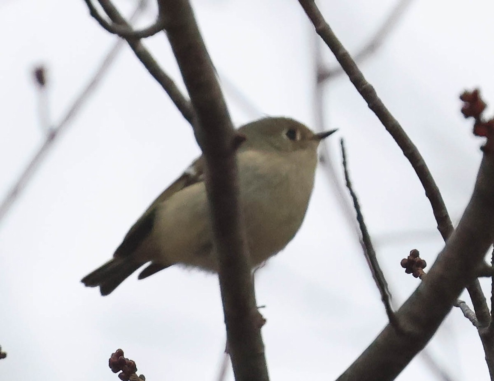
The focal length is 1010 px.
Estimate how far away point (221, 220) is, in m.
0.252
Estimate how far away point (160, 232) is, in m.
0.349
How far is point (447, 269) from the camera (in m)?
0.236
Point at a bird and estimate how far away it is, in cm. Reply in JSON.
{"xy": [188, 205], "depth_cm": 33.3}
